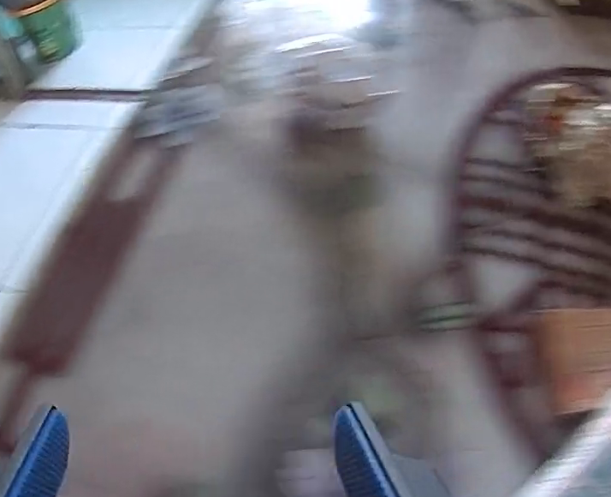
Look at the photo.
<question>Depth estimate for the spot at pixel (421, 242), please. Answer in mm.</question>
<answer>304 mm.</answer>
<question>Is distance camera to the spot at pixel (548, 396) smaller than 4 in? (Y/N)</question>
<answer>N.</answer>
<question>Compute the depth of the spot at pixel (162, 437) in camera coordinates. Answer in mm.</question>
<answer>236 mm.</answer>
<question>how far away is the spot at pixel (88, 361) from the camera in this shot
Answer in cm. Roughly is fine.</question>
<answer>26 cm.</answer>
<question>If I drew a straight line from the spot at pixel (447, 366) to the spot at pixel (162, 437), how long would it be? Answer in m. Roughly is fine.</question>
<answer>0.15 m.</answer>
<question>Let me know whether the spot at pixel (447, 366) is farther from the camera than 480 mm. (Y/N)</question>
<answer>N.</answer>
